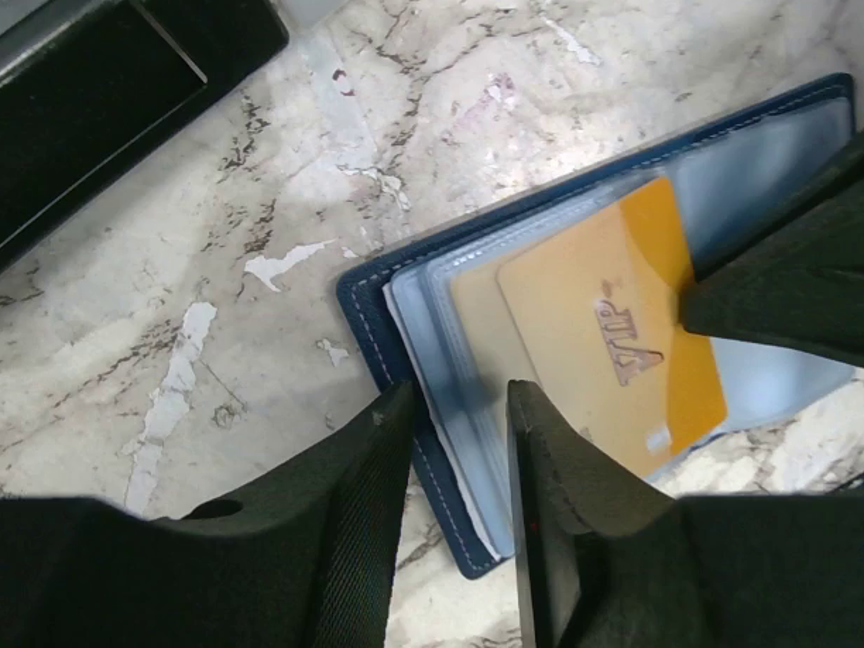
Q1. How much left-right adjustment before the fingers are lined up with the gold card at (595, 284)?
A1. 0.035 m right

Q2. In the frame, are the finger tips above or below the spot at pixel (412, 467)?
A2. above

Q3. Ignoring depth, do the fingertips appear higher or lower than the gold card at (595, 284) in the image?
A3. lower

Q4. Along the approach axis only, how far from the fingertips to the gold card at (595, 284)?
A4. 0.029 m

